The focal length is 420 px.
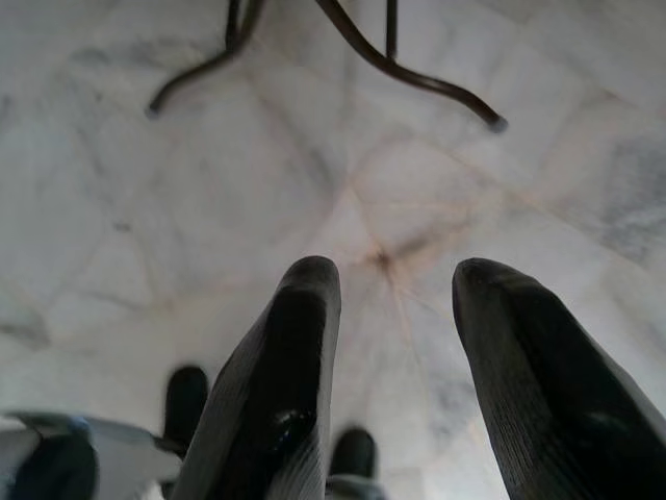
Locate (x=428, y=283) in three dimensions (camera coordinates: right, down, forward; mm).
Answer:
(151, 62, 666)

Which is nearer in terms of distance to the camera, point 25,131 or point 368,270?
point 368,270

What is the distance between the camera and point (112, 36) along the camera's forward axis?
86.9 centimetres

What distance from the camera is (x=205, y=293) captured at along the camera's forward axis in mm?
690

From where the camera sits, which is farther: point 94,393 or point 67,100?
point 67,100

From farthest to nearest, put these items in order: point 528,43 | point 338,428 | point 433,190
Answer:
point 528,43 > point 433,190 > point 338,428

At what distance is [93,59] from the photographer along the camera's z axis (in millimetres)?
862

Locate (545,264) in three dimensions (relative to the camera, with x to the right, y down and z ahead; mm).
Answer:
(337, 30, 660)

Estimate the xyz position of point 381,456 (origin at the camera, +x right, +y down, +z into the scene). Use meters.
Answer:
(0.070, 0.311, 0.610)

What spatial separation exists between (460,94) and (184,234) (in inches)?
20.48

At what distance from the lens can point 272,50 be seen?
0.839 meters

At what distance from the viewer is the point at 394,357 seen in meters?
0.643

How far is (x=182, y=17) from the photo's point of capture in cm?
86.8

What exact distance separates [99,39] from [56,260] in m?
0.478

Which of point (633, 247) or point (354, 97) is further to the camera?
point (354, 97)

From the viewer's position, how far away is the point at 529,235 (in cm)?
67.5

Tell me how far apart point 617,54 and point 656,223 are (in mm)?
368

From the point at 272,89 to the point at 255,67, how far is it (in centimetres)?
6.4

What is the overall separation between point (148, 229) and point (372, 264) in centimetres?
40.4

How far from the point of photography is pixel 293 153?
76.5cm

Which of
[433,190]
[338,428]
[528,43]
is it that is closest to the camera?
[338,428]

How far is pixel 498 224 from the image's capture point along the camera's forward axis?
26.87 inches

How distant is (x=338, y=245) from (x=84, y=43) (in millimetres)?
705
